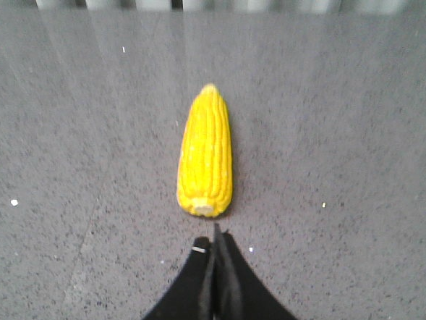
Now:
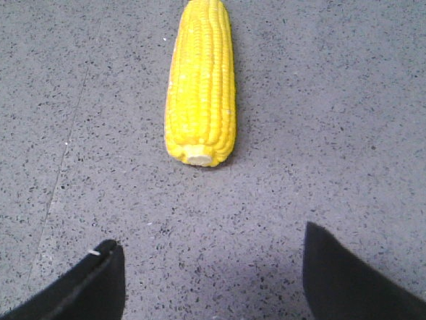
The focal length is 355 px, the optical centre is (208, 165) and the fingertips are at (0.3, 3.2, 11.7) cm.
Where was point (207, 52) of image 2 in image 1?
[211, 132]
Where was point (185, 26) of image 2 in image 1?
[194, 113]
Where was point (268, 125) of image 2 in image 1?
[258, 186]
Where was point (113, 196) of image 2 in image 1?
[133, 240]
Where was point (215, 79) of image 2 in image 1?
[216, 150]
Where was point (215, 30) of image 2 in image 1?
[216, 117]
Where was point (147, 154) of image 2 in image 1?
[161, 207]
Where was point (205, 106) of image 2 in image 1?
[208, 169]
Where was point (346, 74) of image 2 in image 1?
[319, 149]
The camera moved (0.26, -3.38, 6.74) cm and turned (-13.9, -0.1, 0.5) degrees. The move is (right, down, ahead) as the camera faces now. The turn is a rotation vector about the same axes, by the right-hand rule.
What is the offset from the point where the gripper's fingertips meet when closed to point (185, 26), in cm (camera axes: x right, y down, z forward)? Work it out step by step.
Same point in image 1: (194, 113)
Lens distortion: small
Corrected for the turn = (194, 113) rotated by (13.9, 0.1, -0.5) degrees = (193, 20)
Parallax in x = 193 - 185 = 8 px, too small to triangulate
Depth ≈ 29.2 cm
Right of the camera = (x - centre x) × depth / focal length = (185 - 208) × 29.2 / 355 = -1.9 cm
Down from the camera = (y - centre y) × depth / focal length = (26 - 165) × 29.2 / 355 = -11.4 cm
Offset = (right, down, depth) - fingertips = (-1.9, -11.4, 29.2) - (0.3, 3.2, 11.7) = (-2.2, -14.6, 17.5) cm
Between the fingers? no
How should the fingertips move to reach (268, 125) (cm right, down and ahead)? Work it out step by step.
Same point in image 1: (258, 186)
Lens distortion: small
Corrected for the turn = (258, 186) rotated by (13.9, 0.1, -0.5) degrees = (259, 99)
Parallax in y = 99 - 125 = -26 px
Pixels from centre = 99 - 165 = -66 px
Depth = (focal length × move down - pixels from centre × move ahead) / parallax = (355 × (-3.38) - (-66) × 6.74) / (-26) = (-1199.9 - (-444.84)) / (-26) = -755.06 / (-26) = 29.0 cm
Right of the camera = (x - centre x) × depth / focal length = (268 - 208) × 29.0 / 355 = 4.9 cm
Down from the camera = (y - centre y) × depth / focal length = (125 - 165) × 29.0 / 355 = -3.3 cm
Offset = (right, down, depth) - fingertips = (4.9, -3.3, 29.0) - (0.3, 3.2, 11.7) = (4.6, -6.5, 17.3) cm
Between the fingers? no
